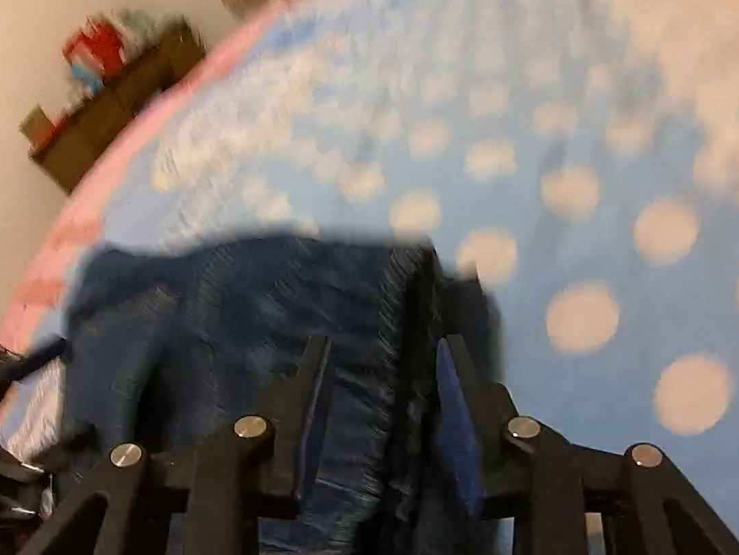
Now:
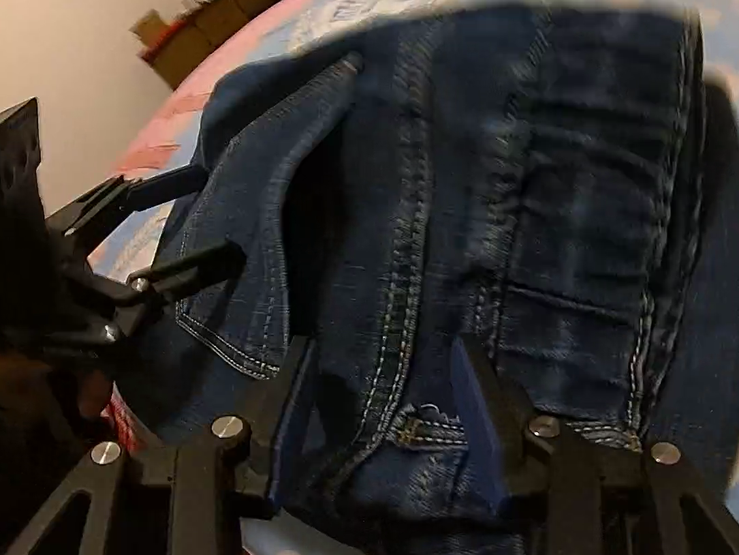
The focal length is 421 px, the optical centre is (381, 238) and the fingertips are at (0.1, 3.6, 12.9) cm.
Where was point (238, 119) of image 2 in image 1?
[92, 311]
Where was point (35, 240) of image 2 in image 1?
out of view
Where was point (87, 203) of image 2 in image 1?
out of view
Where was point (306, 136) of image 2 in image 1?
[135, 355]
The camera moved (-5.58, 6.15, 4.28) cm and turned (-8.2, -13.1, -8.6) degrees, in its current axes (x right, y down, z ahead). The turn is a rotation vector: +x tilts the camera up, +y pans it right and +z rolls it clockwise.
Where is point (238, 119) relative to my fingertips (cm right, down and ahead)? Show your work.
Match in image 1: (92, 311)
Lens distortion: too large to triangulate
Estimated depth ≈ 21.7 cm
Right of the camera ≈ -7.9 cm
Down from the camera ≈ -6.6 cm
Offset = (right, down, depth) − fingertips = (-7.9, -6.6, 21.7) − (0.1, 3.6, 12.9) = (-8.0, -10.2, 8.8) cm
If I closed now, would that point be between the fingertips? no
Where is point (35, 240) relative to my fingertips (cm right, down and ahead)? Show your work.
Match in image 1: out of view, so can't triangulate
Estimated depth ≈ 14.9 cm
Right of the camera ≈ -16.4 cm
Down from the camera ≈ 0.1 cm
Offset = (right, down, depth) − fingertips = (-16.4, 0.1, 14.9) − (0.1, 3.6, 12.9) = (-16.5, -3.5, 2.0) cm
If I closed now, would that point be between the fingertips? no
